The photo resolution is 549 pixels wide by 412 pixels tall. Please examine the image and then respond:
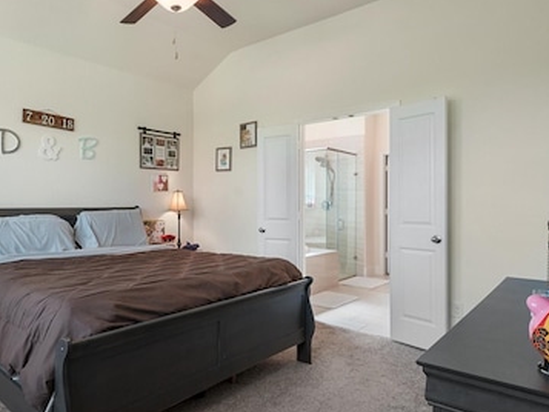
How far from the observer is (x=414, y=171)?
3.81 meters

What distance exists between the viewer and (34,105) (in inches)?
142

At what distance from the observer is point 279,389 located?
2.71 metres

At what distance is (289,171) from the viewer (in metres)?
4.62

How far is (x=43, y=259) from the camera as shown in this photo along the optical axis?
2.98 m

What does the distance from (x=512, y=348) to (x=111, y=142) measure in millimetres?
4161

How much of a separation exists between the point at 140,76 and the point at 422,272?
12.0 ft

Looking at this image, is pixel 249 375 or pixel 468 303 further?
pixel 468 303

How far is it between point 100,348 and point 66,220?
8.48 feet

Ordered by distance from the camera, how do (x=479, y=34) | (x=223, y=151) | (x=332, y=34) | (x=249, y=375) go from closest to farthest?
(x=249, y=375), (x=479, y=34), (x=332, y=34), (x=223, y=151)

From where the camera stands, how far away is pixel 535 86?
342 cm

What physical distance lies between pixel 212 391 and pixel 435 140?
2668mm

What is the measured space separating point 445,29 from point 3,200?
4.17m

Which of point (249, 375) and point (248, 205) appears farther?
point (248, 205)

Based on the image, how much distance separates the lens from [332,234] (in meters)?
6.86

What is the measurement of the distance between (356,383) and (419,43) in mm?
2883

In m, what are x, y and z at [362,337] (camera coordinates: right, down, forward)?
(0.74, 1.20, 3.92)

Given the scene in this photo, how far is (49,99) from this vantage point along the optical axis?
12.3 ft

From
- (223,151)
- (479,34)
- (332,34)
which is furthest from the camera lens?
(223,151)

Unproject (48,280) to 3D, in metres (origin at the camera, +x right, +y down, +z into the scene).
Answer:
(-1.35, 0.44, 2.18)

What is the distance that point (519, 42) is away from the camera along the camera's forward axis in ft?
11.4

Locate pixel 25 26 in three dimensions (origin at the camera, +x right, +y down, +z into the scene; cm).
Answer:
(-230, -166, 336)

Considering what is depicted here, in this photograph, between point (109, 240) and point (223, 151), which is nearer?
point (109, 240)
